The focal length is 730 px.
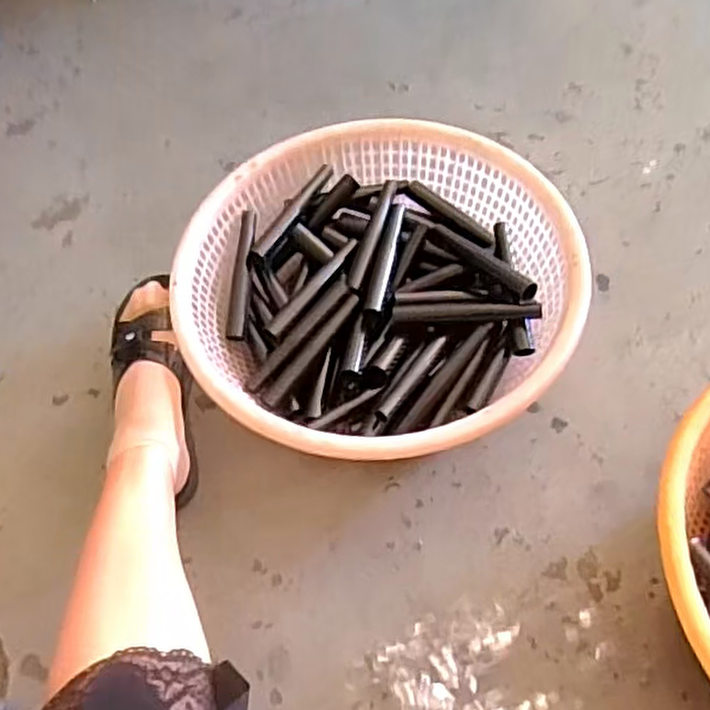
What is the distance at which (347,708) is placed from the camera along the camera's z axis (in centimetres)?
62.9

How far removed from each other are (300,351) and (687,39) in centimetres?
72.8

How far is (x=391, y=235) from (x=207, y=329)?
22.2cm

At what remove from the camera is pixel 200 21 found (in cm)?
113.2

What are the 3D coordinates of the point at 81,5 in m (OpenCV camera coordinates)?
(-0.448, -0.571, 1.191)

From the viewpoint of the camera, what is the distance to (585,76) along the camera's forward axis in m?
1.02

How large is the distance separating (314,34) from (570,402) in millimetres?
696

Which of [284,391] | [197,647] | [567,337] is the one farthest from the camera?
[284,391]

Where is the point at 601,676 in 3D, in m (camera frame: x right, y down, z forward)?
(0.214, 0.278, 0.630)

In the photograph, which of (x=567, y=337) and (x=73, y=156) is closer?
(x=567, y=337)

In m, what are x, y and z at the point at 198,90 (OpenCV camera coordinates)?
(-0.227, -0.384, 1.055)

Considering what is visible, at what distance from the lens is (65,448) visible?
78.5 centimetres

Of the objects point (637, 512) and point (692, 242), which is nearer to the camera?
point (637, 512)

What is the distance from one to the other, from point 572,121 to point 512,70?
0.13 metres

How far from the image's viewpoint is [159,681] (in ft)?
1.51

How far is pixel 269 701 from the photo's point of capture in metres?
0.64

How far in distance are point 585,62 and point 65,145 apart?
0.75 meters

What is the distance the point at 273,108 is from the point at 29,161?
348 mm

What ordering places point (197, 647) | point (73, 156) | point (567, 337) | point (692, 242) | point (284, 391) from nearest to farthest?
point (197, 647) < point (567, 337) < point (284, 391) < point (692, 242) < point (73, 156)

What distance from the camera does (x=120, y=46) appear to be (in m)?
1.13

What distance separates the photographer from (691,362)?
0.78 m

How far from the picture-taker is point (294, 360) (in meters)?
0.75

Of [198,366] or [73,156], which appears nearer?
[198,366]
